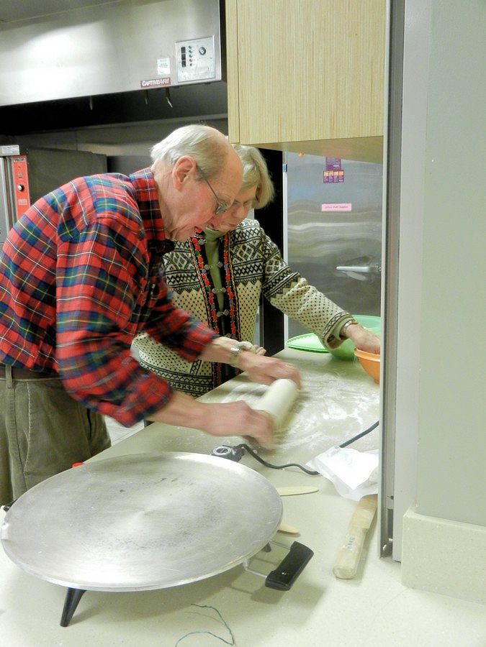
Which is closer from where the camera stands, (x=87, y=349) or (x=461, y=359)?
(x=461, y=359)

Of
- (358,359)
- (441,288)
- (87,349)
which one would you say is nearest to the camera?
(441,288)

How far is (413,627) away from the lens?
69cm

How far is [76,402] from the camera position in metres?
1.42

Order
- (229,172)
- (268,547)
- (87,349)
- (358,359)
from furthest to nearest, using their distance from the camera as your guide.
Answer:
(358,359), (229,172), (87,349), (268,547)

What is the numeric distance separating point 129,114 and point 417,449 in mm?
2937

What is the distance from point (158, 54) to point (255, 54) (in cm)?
183

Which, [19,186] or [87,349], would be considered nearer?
[87,349]

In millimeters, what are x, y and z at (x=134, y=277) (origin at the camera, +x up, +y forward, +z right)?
(89, 1081, -211)

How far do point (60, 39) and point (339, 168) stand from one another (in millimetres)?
1654

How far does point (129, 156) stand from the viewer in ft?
11.0

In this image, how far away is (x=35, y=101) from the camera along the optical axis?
10.1ft

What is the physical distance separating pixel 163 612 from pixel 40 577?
16 cm

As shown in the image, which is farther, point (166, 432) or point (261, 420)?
point (166, 432)

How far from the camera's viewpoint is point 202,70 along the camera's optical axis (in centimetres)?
259

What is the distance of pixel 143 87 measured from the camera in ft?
9.04

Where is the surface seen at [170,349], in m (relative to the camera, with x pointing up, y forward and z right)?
(-0.08, 1.66, -0.22)

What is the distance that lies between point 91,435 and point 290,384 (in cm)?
55

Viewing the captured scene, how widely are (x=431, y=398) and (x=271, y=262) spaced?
1.31 meters

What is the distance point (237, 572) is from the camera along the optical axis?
80 cm

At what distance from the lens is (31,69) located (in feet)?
9.91

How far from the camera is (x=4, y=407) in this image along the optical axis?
1380mm

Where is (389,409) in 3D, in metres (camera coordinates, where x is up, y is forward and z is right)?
(-0.13, 0.81, 0.21)
